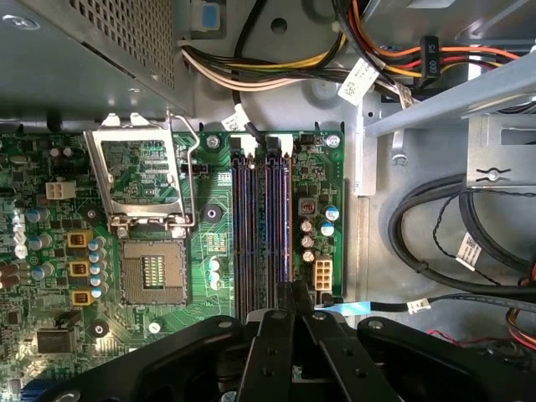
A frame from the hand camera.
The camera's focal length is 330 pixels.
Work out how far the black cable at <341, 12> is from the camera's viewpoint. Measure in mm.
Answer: 147
